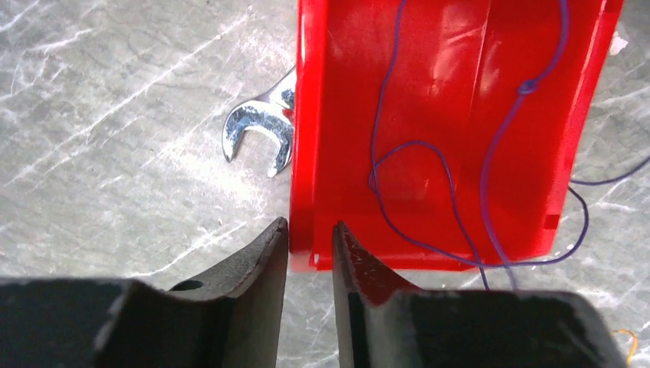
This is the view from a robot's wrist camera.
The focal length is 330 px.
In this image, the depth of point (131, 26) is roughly 195 millimeters.
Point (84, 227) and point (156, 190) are 61 millimeters apart.
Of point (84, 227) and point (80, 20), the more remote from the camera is point (84, 227).
